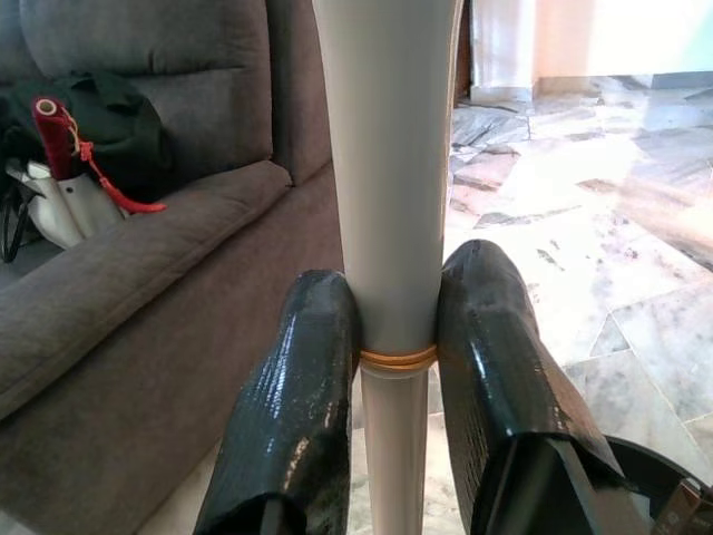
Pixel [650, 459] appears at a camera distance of 53 cm.
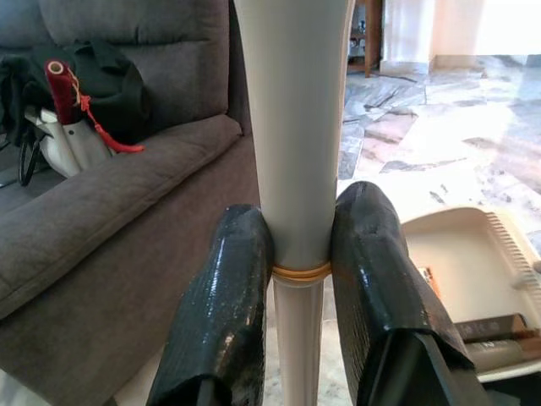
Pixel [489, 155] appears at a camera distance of 140 cm.
